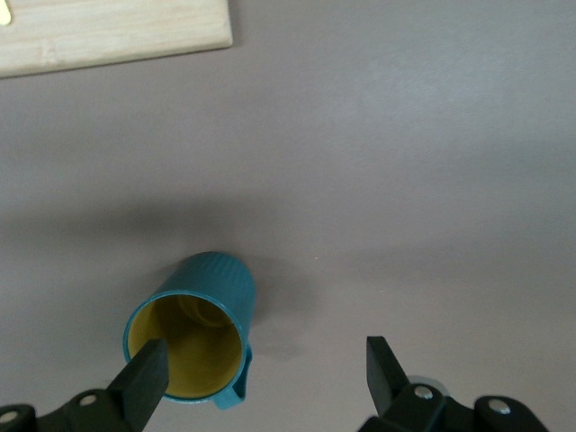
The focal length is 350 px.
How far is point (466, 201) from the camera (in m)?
0.30
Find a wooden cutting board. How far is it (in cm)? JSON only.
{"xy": [50, 35], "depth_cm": 26.4}
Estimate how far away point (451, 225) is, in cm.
30.6
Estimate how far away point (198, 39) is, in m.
0.27
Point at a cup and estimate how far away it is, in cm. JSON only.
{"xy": [201, 310], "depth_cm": 31.4}
